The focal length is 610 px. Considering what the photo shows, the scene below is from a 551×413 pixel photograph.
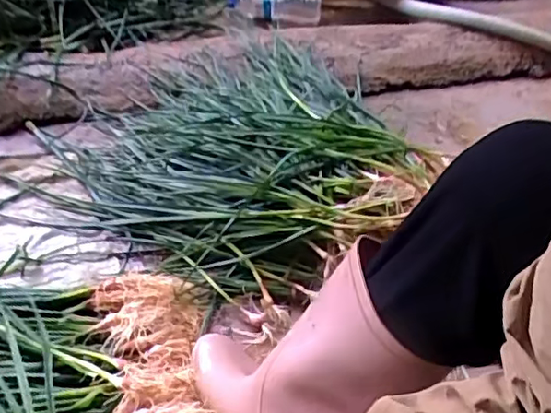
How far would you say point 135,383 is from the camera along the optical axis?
72.7 cm

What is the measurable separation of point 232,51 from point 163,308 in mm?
584

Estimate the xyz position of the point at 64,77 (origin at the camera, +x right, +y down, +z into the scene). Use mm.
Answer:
(-382, -233, 1127)

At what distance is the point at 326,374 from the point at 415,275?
0.149 metres

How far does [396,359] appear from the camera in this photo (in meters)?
0.502

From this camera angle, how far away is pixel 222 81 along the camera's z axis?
1153 millimetres

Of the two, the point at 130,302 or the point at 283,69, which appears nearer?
the point at 130,302

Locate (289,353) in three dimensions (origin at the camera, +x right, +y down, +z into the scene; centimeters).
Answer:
(1.4, 14.5, 59.6)

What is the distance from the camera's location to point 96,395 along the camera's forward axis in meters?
0.730

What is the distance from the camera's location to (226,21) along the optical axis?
1.294m

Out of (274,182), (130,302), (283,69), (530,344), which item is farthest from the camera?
(283,69)

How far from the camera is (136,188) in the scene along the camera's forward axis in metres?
1.000

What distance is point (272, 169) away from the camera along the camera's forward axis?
92.6 cm

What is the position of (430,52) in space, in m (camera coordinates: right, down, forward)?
(0.313, -0.311, 1.233)

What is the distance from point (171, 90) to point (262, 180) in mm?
339

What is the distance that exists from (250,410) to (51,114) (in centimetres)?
71.7

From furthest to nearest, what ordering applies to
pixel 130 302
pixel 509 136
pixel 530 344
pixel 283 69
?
pixel 283 69
pixel 130 302
pixel 509 136
pixel 530 344

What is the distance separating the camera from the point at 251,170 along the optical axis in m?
0.938

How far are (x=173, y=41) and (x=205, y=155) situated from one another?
0.367 meters

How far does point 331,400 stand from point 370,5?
3.401 feet

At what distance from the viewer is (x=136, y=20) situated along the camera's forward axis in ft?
4.178

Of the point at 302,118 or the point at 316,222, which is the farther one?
the point at 302,118

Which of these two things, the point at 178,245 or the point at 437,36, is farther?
the point at 437,36
